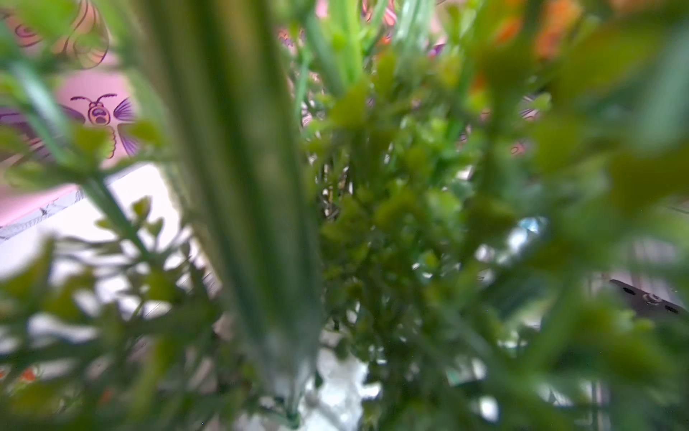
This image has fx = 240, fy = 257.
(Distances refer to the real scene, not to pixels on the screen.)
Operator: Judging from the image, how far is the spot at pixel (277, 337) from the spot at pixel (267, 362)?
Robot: 0.4 inches
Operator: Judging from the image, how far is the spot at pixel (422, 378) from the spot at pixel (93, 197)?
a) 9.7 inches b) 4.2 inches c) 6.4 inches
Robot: b)
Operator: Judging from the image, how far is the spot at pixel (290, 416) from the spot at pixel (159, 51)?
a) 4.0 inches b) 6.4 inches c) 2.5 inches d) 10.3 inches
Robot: a)
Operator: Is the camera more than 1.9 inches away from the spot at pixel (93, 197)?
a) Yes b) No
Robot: a)
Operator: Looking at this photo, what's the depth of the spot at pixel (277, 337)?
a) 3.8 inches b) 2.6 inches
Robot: b)
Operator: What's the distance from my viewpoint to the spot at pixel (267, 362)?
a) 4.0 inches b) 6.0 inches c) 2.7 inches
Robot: c)
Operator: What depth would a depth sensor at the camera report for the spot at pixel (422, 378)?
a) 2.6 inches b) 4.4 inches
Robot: a)
